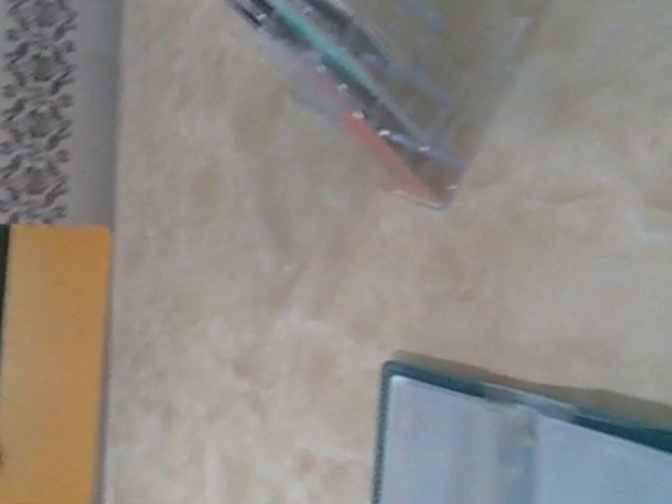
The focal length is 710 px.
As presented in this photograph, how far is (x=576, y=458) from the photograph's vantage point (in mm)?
221

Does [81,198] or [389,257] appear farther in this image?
[81,198]

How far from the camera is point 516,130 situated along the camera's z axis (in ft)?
0.882

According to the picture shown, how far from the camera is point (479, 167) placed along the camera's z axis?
283 mm

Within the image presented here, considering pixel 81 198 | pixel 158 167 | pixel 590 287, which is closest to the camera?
pixel 590 287

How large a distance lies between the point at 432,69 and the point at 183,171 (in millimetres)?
287

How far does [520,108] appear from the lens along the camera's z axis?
0.879ft

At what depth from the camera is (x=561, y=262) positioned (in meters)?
0.247

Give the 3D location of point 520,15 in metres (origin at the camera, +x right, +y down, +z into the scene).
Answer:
(0.068, -0.087, 0.270)

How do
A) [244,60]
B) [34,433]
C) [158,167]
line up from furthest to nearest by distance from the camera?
[158,167]
[244,60]
[34,433]

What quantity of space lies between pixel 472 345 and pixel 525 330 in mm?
28

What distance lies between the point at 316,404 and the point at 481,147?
161mm

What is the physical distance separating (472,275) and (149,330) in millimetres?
372

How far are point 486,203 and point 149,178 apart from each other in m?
0.400

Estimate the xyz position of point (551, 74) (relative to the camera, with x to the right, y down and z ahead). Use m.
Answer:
(0.076, -0.063, 0.258)

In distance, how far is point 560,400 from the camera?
0.795 feet

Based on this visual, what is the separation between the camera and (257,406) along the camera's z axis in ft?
1.370

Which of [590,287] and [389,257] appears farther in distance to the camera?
[389,257]

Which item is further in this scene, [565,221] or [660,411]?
[565,221]

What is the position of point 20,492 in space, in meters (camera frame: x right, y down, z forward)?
(-0.085, 0.065, 0.180)

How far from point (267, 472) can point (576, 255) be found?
236 millimetres

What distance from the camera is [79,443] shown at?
0.588 ft

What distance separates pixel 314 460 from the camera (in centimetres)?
36.4
